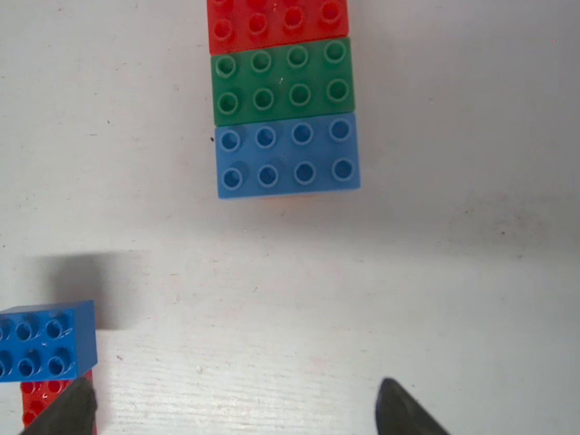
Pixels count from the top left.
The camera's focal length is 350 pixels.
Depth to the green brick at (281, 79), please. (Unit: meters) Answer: About 0.158 m.
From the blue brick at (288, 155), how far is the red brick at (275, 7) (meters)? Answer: About 0.065 m.
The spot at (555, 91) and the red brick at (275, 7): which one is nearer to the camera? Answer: The red brick at (275, 7).
